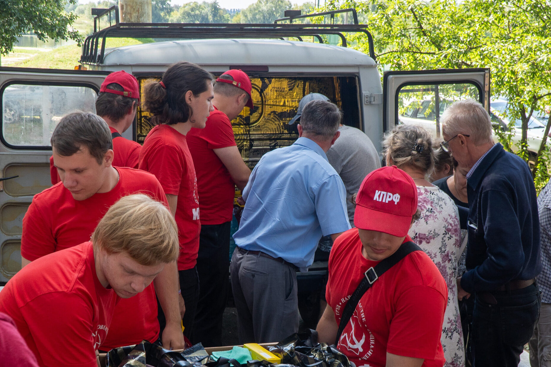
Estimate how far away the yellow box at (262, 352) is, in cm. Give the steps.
Edge pixels: (245, 343), (277, 363)
Real span ≈ 14.9 cm
Span in the image = √((277 - 245)² + (363 - 343)²) = 38 px
Focal length ≈ 550 px
Distance from the camera = focal length · real span / span in the image = 550 · 14.9 / 38 = 215.7 cm
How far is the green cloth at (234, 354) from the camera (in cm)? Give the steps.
Edge pixels: (211, 352), (252, 357)
Real span ≈ 15.8 cm
Span in the image = √((252 - 211)² + (357 - 352)²) = 41 px
Distance from the camera = focal length · real span / span in the image = 550 · 15.8 / 41 = 212.0 cm
